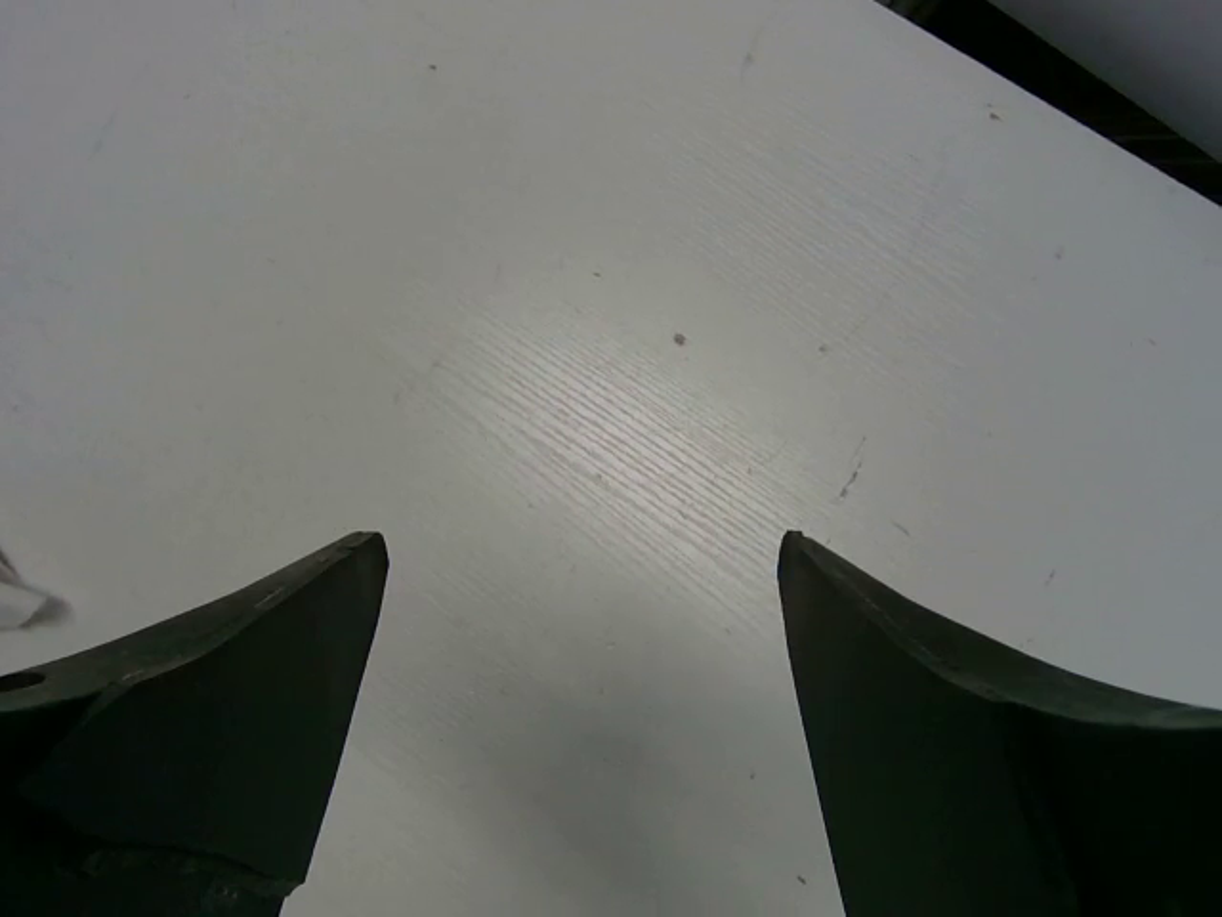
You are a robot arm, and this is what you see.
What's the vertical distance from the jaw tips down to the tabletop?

Approximately 22.5 centimeters

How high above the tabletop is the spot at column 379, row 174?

Approximately 0.0 centimeters

